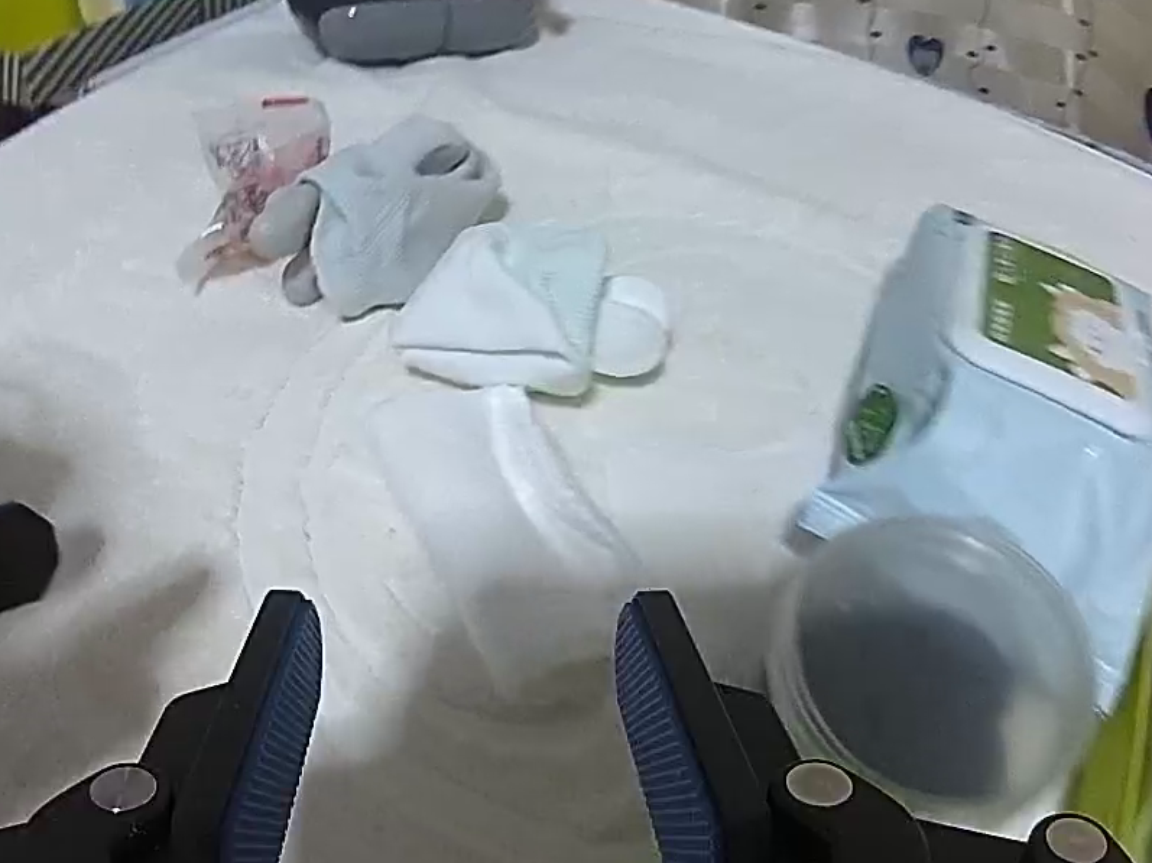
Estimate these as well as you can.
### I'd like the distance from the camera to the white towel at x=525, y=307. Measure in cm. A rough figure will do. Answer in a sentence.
From the lens, the white towel at x=525, y=307 is about 25 centimetres away.

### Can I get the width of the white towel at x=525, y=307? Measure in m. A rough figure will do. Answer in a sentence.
Width-wise, the white towel at x=525, y=307 comes in at 0.05 metres.

